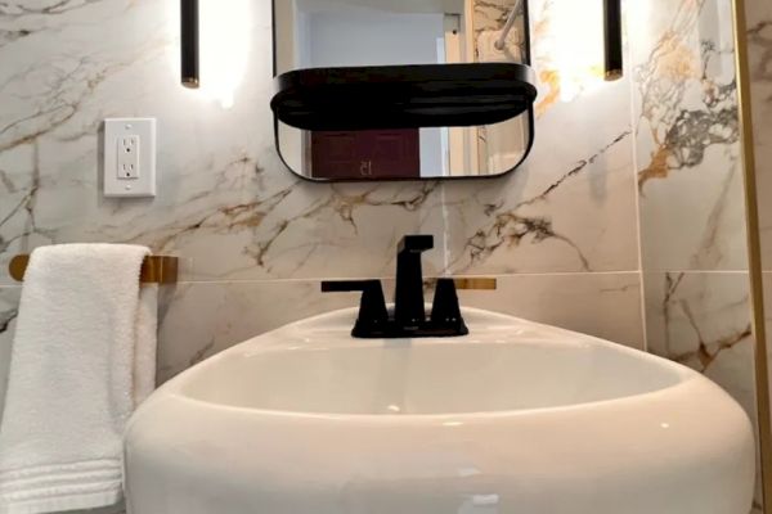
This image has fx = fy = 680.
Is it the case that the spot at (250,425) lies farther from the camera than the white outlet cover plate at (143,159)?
nope

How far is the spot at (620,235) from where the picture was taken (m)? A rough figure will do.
1.01 metres

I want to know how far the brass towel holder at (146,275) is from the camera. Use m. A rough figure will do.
0.92 metres

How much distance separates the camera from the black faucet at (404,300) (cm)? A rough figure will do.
89 centimetres

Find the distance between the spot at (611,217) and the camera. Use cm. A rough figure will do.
101 centimetres

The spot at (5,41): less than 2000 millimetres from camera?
yep

